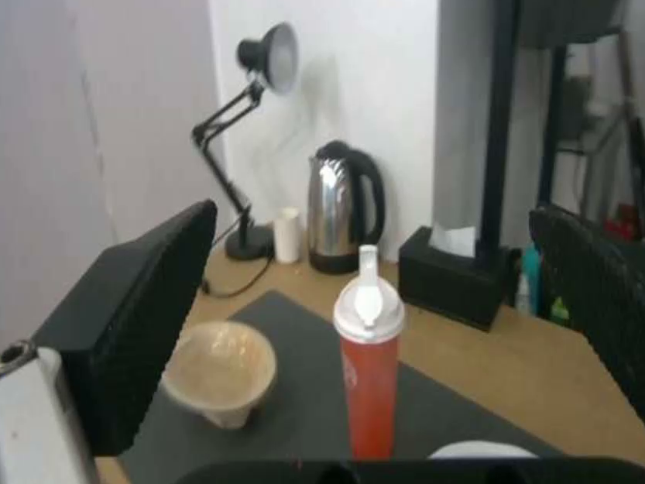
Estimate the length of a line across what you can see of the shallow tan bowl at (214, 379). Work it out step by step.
True size ≈ 15.1 cm
Edges: (197, 411), (246, 325)
Apparent size = √((246 - 197)² + (411 - 325)²) = 99 px
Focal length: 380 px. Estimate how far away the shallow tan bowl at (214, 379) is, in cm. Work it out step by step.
Depth = focal length × true size / apparent size = 380 × 15.1 / 99 = 58.0 cm
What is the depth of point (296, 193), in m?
1.19
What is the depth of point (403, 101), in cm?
85.9
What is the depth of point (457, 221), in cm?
95.4
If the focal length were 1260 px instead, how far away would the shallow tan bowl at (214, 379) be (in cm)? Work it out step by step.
Depth = focal length × true size / apparent size = 1260 × 15.1 / 99 = 192.2 cm
